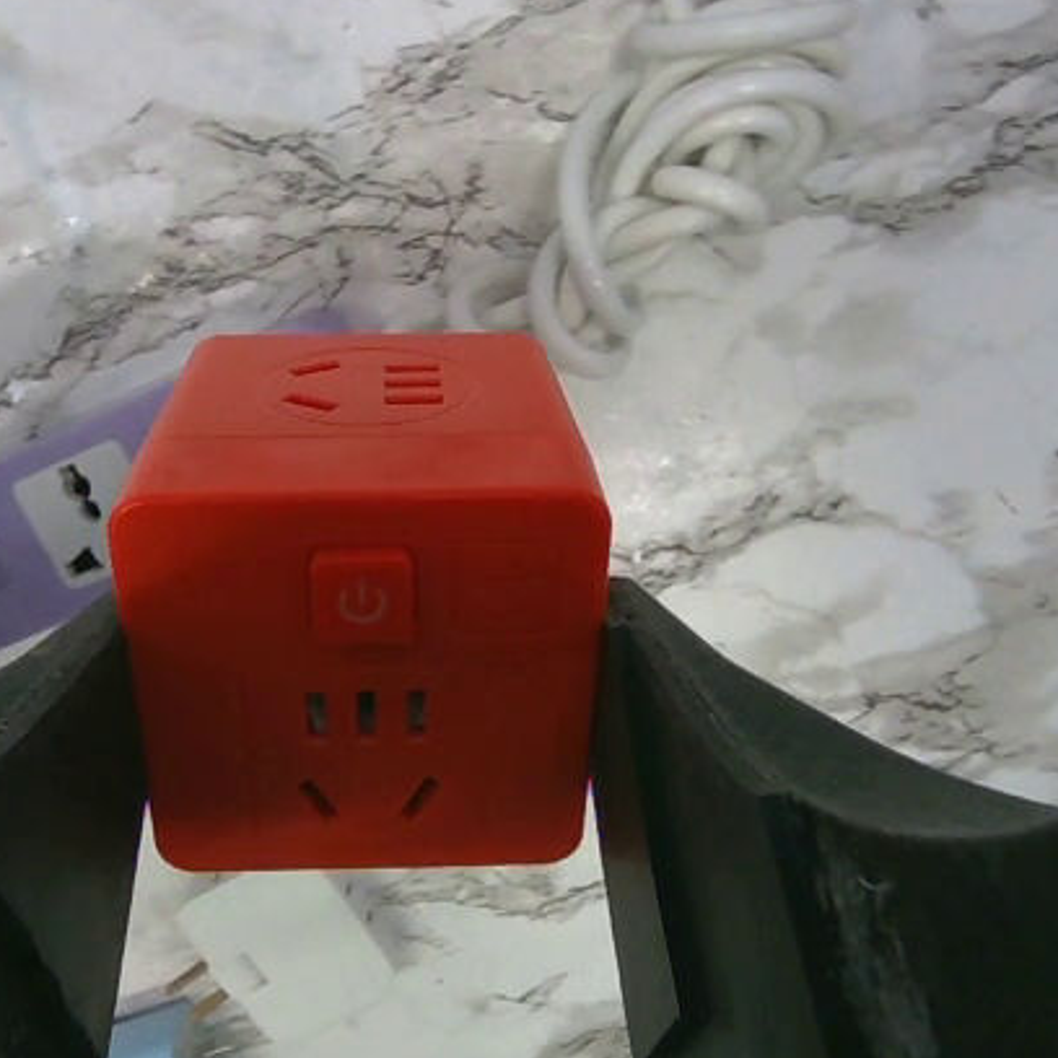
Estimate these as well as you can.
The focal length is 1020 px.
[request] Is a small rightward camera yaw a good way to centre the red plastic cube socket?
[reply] no
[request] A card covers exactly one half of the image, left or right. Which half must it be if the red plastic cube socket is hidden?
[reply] left
